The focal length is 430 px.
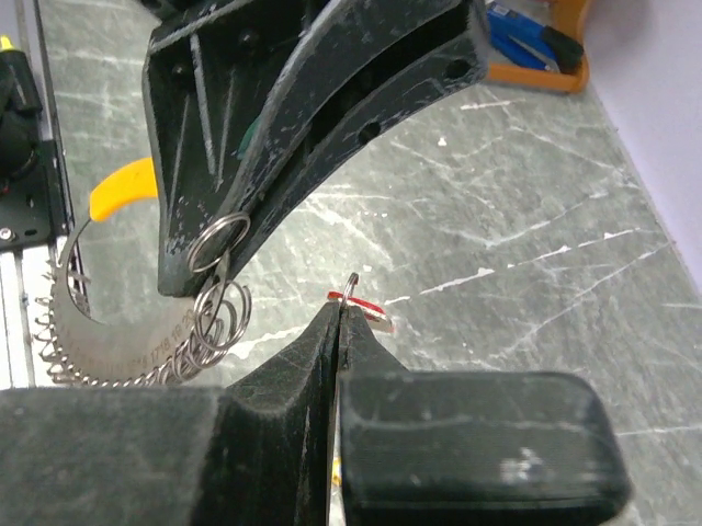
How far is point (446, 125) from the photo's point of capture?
56.8 cm

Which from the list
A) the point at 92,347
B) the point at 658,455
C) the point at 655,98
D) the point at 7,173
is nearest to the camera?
the point at 92,347

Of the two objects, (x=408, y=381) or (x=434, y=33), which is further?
(x=434, y=33)

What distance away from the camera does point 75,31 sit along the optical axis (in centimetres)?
50.4

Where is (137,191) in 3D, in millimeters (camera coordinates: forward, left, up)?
(175, 90, 28)

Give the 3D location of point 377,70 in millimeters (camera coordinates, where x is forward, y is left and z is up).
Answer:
(126, -5, 56)

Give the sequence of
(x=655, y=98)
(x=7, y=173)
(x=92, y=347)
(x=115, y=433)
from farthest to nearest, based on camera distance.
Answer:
(x=655, y=98), (x=7, y=173), (x=92, y=347), (x=115, y=433)

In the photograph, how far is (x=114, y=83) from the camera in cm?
49.3

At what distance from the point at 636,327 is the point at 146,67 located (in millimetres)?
589

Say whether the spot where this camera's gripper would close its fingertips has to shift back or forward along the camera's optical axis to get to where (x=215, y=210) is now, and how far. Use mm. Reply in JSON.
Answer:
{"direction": "back", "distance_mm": 24}

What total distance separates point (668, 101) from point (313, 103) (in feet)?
2.07

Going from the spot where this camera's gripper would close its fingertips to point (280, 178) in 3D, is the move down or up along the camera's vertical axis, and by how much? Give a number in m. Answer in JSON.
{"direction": "up", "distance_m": 0.042}

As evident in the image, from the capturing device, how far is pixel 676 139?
563 millimetres

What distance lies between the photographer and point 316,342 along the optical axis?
0.346 feet

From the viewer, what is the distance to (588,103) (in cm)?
63.3

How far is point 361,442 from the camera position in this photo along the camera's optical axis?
31 millimetres

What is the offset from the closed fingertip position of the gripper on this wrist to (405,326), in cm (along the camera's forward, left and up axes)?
(32.2, -5.3, -5.5)

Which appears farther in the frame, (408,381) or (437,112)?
(437,112)

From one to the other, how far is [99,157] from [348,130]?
0.44 metres

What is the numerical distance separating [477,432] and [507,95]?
0.66 metres

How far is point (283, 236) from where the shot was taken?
476 mm

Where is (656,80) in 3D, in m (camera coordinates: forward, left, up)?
(0.569, -0.397, 0.240)

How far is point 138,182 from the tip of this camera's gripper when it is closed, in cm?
10.1

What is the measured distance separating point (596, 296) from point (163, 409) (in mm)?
589

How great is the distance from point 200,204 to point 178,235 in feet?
0.04

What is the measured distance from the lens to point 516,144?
582mm

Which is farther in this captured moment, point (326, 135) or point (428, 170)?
point (428, 170)
